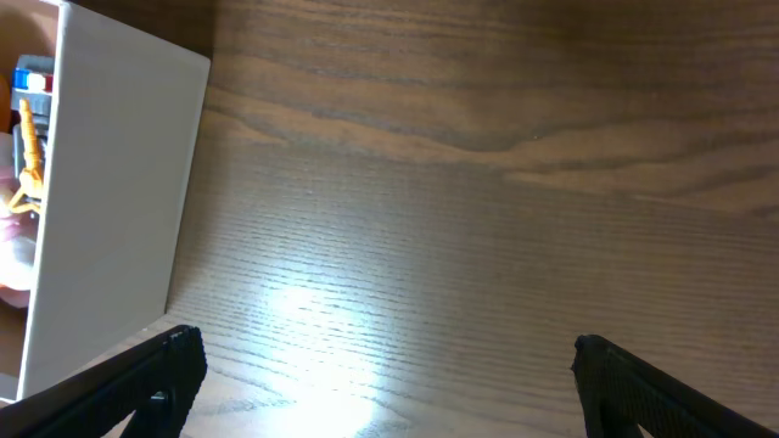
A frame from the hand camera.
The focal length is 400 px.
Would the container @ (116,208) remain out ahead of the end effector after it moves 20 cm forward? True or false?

False.

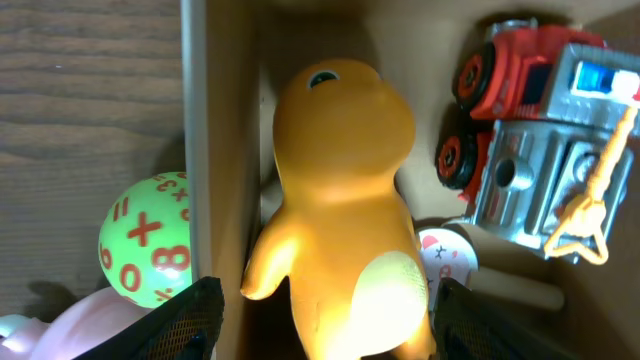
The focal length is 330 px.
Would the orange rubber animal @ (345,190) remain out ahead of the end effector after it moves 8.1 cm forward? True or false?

False.

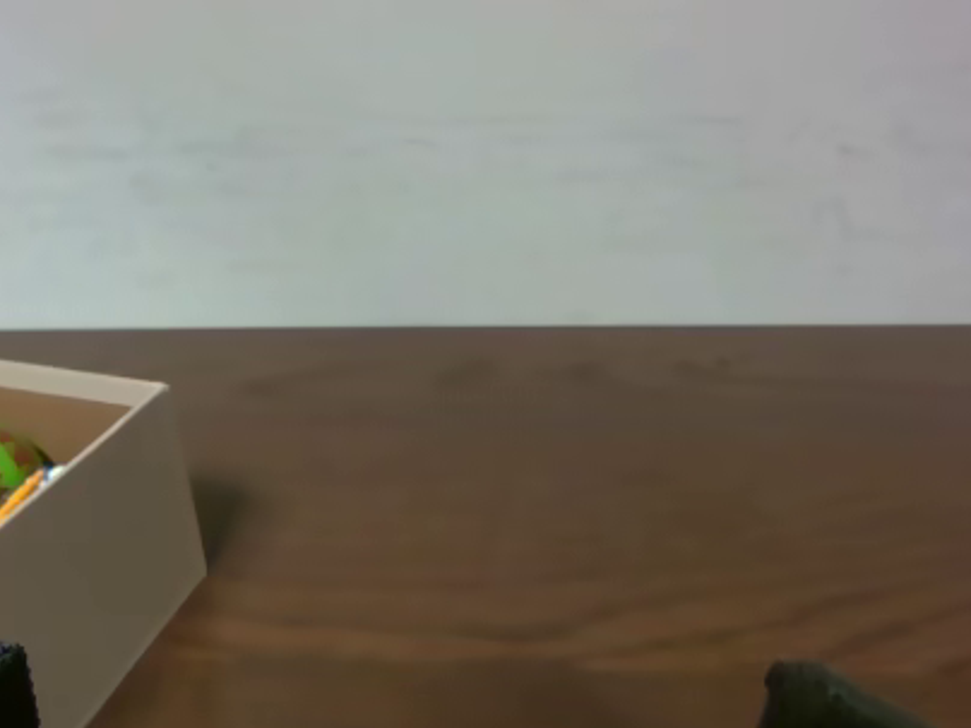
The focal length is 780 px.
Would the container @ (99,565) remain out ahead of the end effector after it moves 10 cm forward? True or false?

True.

